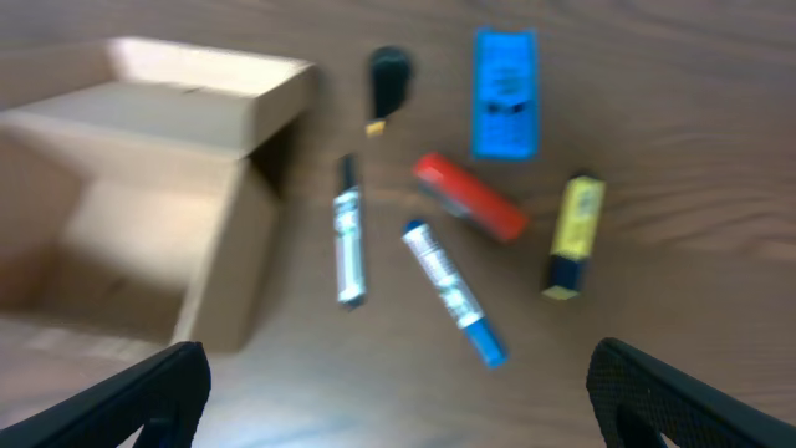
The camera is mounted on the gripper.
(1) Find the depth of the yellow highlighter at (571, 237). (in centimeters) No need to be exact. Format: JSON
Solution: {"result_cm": 35}
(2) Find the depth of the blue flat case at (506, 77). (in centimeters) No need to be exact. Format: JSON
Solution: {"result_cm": 38}
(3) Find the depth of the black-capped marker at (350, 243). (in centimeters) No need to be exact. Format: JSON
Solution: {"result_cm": 35}
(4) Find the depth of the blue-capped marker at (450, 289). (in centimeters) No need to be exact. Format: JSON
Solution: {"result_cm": 34}
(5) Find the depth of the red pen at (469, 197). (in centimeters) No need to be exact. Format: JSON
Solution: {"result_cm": 34}
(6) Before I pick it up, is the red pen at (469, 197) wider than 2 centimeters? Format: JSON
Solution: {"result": true}
